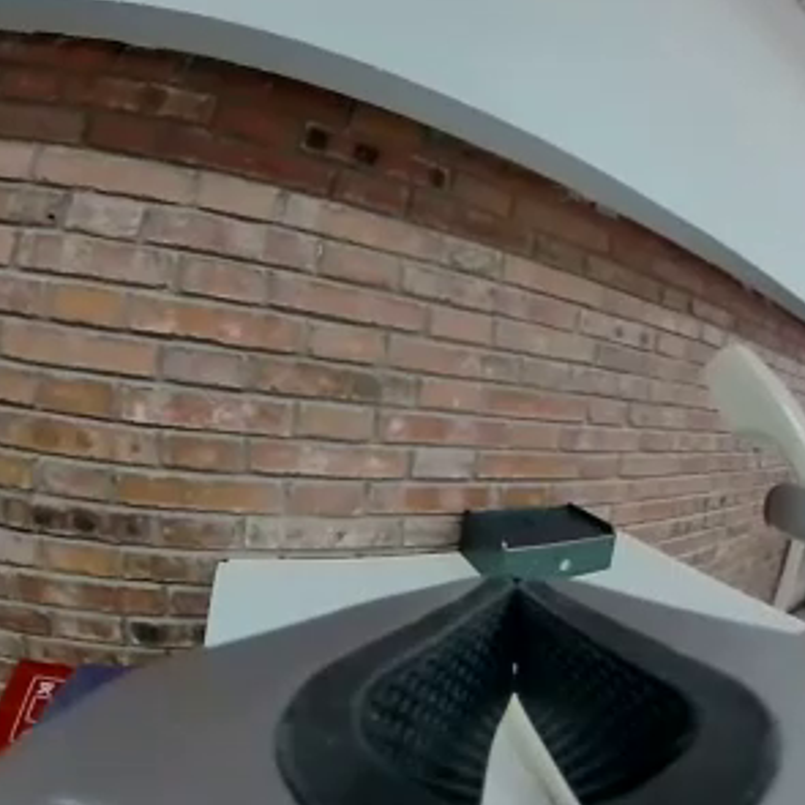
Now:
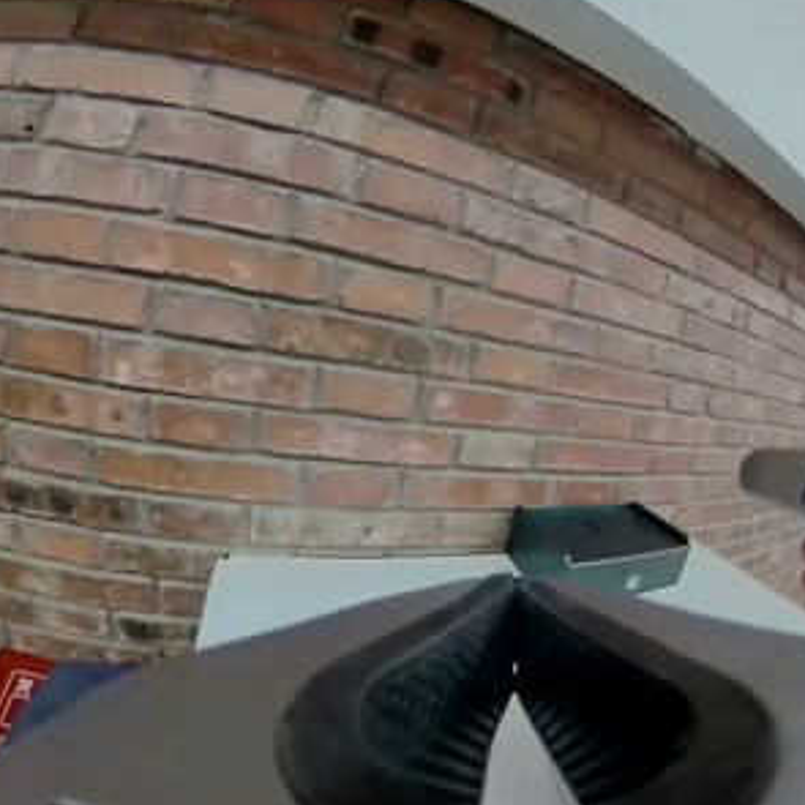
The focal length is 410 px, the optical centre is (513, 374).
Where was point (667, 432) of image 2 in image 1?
[592, 442]
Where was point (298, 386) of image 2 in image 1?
[280, 418]
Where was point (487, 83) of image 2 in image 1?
[415, 174]
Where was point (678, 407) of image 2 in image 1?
[600, 420]
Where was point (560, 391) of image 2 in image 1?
[492, 412]
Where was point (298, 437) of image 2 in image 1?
[282, 459]
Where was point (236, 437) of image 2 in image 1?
[231, 461]
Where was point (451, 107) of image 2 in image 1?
[388, 196]
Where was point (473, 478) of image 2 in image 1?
[425, 488]
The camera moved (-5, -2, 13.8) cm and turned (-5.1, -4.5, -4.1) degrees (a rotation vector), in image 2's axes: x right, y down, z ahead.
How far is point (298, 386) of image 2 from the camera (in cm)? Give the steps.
Match in image 1: (280, 418)
Lens distortion: too large to triangulate
Estimated depth ~ 42.6 cm
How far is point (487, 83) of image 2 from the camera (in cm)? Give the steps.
Match in image 1: (415, 174)
Lens distortion: too large to triangulate
Estimated depth ~ 44.7 cm
